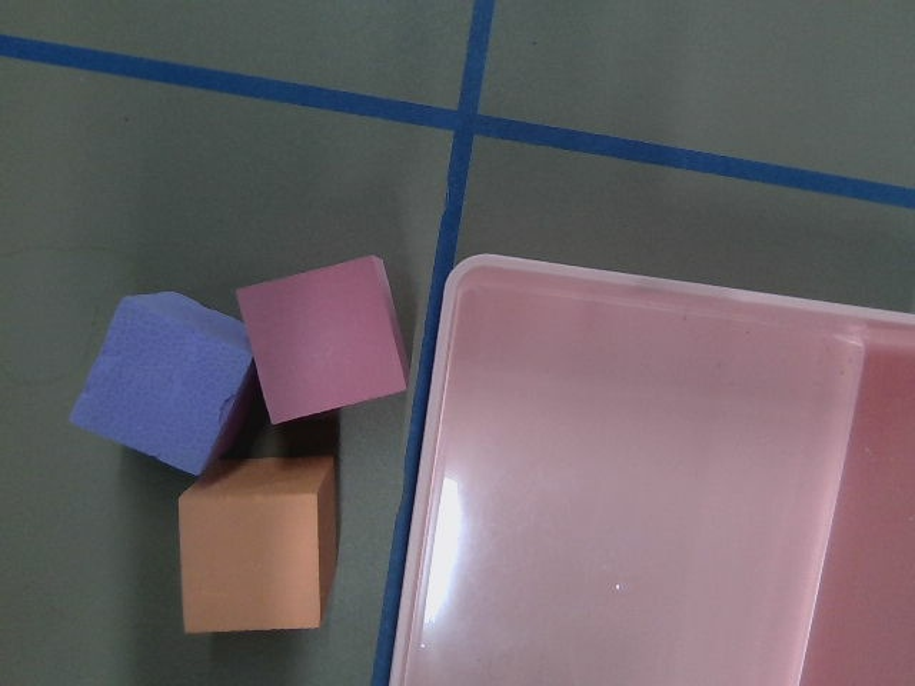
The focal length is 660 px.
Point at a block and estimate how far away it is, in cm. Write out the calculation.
Location: (259, 518)
Opposite edges: (255, 459), (262, 629)
Size in the image = √((262 − 255)² + (629 − 459)²) = 170 px
Actual size ≈ 8.1 cm
Depth = focal length × actual size / size in the image = 660 × 8.1 / 170 = 31.4 cm
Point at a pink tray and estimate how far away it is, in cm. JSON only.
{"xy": [668, 465], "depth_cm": 35.6}
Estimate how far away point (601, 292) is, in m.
0.325
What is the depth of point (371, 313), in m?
0.283
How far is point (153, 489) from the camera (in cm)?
34.5
